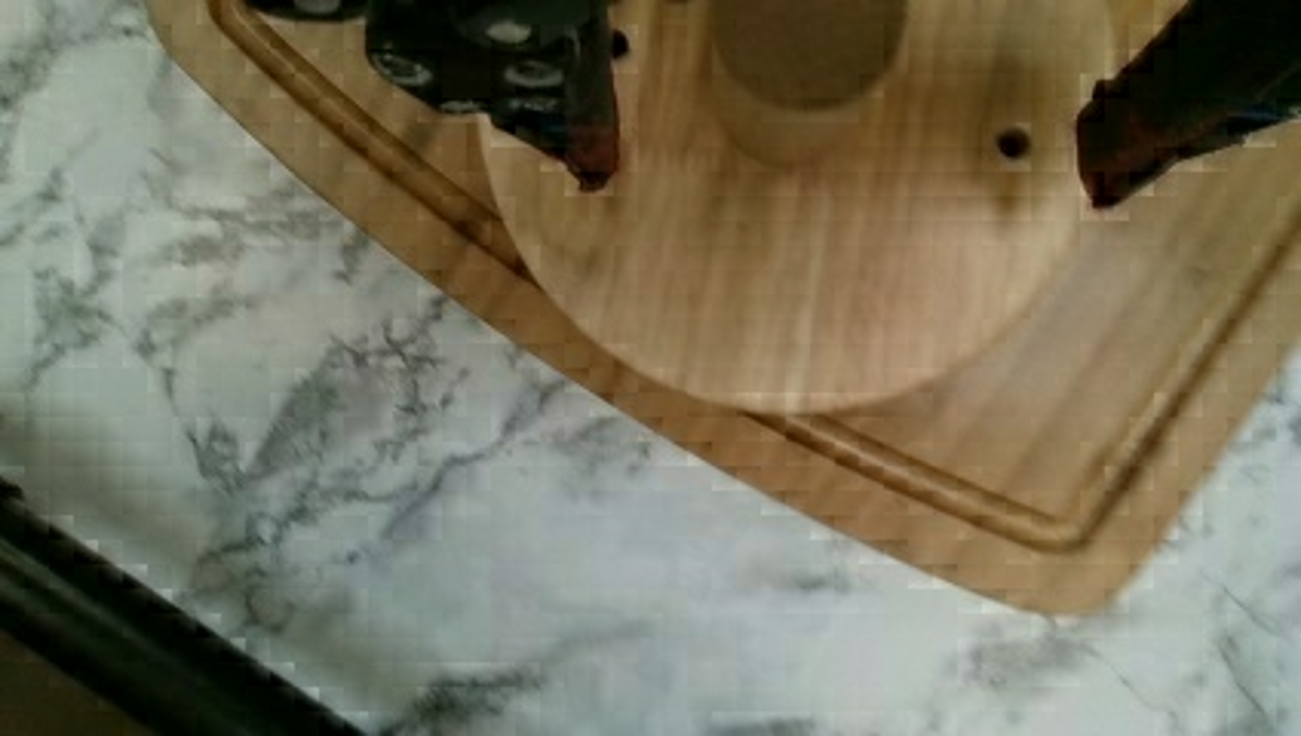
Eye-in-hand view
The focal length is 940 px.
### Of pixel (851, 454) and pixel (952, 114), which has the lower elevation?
pixel (851, 454)

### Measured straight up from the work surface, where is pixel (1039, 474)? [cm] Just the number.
1.8

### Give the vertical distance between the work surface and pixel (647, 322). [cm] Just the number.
4.2

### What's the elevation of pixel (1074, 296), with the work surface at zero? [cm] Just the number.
1.8

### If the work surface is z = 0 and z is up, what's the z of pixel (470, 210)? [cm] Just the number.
1.8

